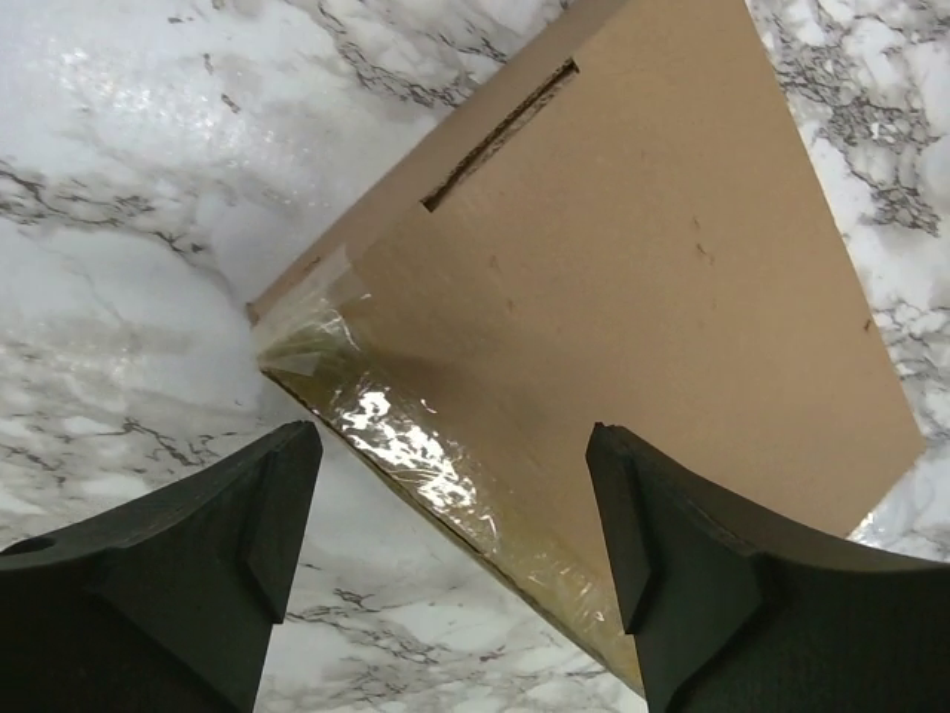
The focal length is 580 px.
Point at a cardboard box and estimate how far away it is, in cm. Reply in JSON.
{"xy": [609, 245], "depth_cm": 18.4}
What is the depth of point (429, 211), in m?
0.16
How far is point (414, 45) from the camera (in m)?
0.20
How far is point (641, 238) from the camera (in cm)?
18.8
